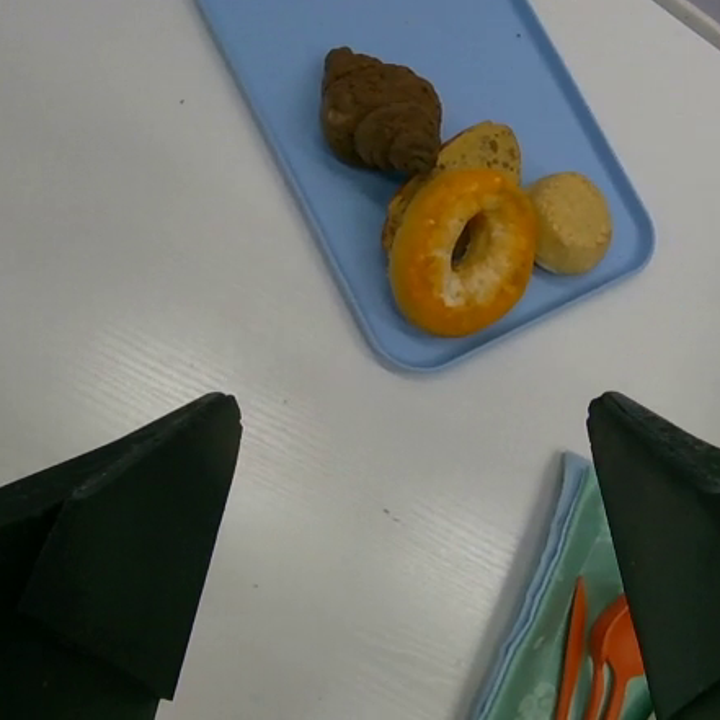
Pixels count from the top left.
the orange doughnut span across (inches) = 3.3
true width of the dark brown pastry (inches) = 2.6
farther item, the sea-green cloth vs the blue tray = blue tray
